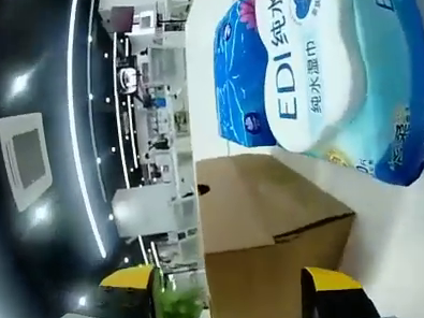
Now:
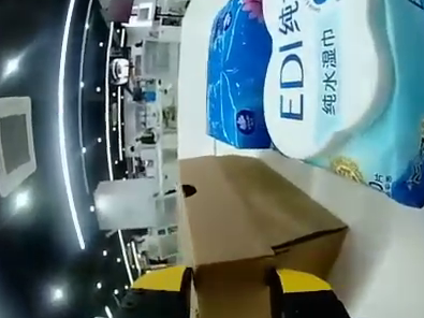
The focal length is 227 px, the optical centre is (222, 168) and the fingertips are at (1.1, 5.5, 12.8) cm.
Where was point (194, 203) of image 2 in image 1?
[206, 200]
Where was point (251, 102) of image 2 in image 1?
[256, 105]
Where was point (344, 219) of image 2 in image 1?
[350, 205]
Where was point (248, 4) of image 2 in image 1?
[244, 16]
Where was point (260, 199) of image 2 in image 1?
[268, 192]
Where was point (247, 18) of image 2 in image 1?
[245, 29]
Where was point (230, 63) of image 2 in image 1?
[234, 71]
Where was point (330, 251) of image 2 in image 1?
[341, 236]
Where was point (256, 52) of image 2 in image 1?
[255, 59]
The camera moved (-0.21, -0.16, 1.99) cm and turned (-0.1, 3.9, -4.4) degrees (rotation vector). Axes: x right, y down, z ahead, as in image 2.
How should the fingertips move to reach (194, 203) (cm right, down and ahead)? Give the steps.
Same point in image 1: (206, 200)
Lens distortion: small
Without the rotation = (206, 200) rotated by (0.1, -3.9, 4.4) degrees = (188, 198)
Disparity in x = 188 - 194 = -6 px, too small to triangulate
Estimated depth ≈ 15.9 cm
Right of the camera = (x - centre x) × depth / focal length = (194 - 222) × 15.9 / 227 = -2.0 cm
Down from the camera = (y - centre y) × depth / focal length = (203 - 168) × 15.9 / 227 = 2.5 cm
Offset = (right, down, depth) - fingertips = (-2.0, 2.5, 15.9) - (1.1, 5.5, 12.8) = (-3.1, -3.0, 3.1) cm
Between the fingers? no
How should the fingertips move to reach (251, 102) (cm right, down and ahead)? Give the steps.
Same point in image 1: (256, 105)
Lens distortion: small
Without the rotation = (256, 105) rotated by (0.1, -3.9, 4.4) degrees = (245, 107)
Disparity in x = 245 - 251 = -6 px, too small to triangulate
Estimated depth ≈ 15.8 cm
Right of the camera ≈ 2.1 cm
Down from the camera ≈ -4.8 cm
Offset = (right, down, depth) - fingertips = (2.1, -4.8, 15.8) - (1.1, 5.5, 12.8) = (1.0, -10.3, 3.0) cm
Between the fingers? no
